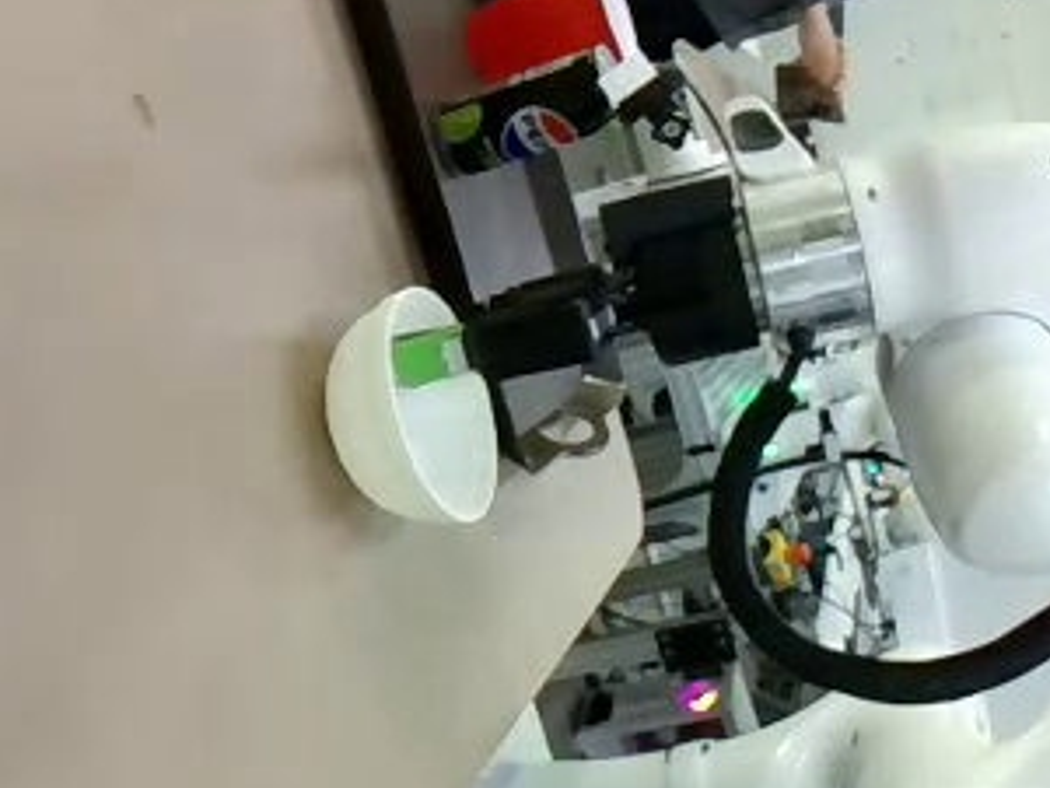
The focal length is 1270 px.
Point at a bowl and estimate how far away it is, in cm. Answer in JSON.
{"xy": [421, 450], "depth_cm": 61.7}
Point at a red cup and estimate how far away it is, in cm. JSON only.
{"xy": [561, 15], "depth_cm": 85.6}
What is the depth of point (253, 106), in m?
0.609
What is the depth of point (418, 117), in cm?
74.0
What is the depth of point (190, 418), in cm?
51.4
